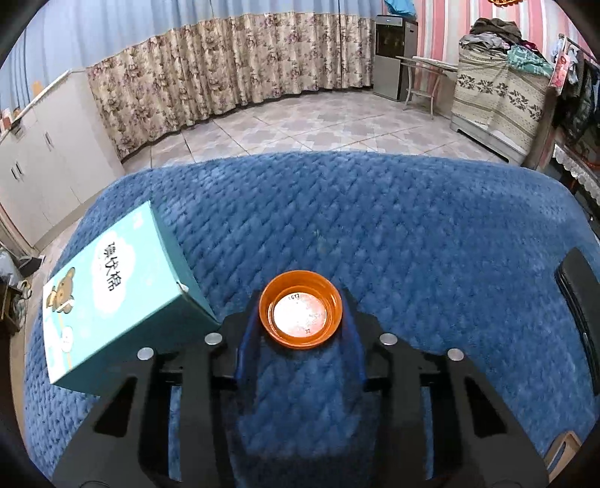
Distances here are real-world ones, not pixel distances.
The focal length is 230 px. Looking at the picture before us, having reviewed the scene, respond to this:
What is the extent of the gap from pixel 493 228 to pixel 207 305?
20.9cm

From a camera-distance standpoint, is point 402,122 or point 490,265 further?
point 402,122

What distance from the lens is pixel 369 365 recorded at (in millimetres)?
64

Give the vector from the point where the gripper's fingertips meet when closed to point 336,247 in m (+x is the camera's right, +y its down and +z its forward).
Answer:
(0.023, -0.029, 0.010)

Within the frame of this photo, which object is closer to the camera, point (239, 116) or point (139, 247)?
point (139, 247)

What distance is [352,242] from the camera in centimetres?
14.1

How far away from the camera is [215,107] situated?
1719 millimetres

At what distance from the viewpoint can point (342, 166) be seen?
7.30 inches

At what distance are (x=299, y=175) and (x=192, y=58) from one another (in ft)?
6.433

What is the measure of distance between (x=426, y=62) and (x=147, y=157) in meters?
2.575

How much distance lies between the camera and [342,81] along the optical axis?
2.127m

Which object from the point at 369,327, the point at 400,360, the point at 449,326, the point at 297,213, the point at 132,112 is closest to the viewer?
the point at 400,360

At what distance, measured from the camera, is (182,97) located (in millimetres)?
1485

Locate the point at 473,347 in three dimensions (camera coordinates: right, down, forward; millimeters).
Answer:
(97, 60, 91)

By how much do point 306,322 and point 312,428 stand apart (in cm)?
5.3

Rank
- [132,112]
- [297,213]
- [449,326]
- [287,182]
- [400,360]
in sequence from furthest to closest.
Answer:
[132,112]
[287,182]
[297,213]
[449,326]
[400,360]

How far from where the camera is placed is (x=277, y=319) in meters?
0.108

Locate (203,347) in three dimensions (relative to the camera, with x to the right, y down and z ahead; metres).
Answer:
(-0.033, 0.037, 0.068)

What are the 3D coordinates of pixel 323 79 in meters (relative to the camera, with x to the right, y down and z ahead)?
(0.253, -1.709, 2.053)

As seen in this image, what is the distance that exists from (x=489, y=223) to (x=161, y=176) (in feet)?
1.041

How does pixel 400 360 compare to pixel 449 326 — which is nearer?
pixel 400 360

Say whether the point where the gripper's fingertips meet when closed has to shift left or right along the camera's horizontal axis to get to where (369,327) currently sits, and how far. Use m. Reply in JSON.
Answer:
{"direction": "right", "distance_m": 0.027}

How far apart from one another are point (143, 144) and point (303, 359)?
2.326m

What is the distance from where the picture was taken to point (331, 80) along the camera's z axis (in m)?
2.087

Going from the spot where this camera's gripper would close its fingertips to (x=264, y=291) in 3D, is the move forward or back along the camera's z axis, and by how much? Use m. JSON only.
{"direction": "back", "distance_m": 0.022}

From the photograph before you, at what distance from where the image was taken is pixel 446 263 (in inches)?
4.95

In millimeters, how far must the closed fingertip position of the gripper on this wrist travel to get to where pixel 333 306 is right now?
29
